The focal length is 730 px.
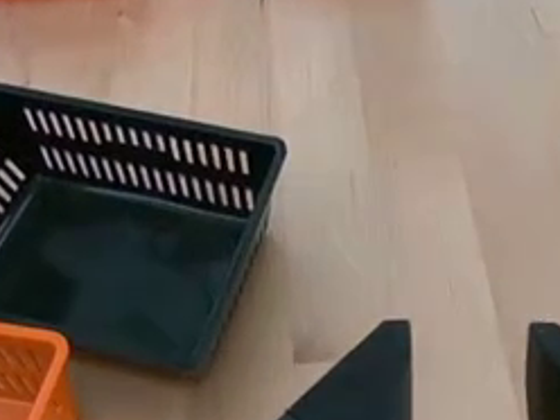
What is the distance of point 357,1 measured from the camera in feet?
1.52

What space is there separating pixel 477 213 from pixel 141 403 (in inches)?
7.19

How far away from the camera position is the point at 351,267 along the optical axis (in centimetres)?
35.5

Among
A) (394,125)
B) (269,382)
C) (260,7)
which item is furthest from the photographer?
(260,7)

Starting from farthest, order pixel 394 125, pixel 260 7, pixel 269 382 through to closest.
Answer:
pixel 260 7 > pixel 394 125 > pixel 269 382

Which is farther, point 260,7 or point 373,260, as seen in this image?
point 260,7

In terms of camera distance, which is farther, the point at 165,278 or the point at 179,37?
the point at 179,37

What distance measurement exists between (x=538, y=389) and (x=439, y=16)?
1.260 feet

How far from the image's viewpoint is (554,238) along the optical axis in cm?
34.6

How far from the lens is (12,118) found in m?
0.38

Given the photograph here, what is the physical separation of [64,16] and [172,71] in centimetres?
9.0

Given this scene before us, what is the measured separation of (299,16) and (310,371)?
23.2cm

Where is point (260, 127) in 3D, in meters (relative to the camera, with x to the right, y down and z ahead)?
(-0.009, -0.045, 0.411)

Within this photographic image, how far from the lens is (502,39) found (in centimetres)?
42.7

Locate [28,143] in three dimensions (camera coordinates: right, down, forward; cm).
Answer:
(-12.0, -3.2, 38.4)

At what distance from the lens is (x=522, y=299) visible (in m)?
0.33

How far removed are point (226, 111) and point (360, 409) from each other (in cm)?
35.3

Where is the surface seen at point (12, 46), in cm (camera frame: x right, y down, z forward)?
(-15.7, -9.7, 47.3)

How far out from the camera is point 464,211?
1.194ft

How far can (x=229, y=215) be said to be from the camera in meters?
0.38

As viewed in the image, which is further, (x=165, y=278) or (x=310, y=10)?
(x=310, y=10)

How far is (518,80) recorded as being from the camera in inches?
16.04

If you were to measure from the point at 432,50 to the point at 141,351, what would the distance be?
0.24m
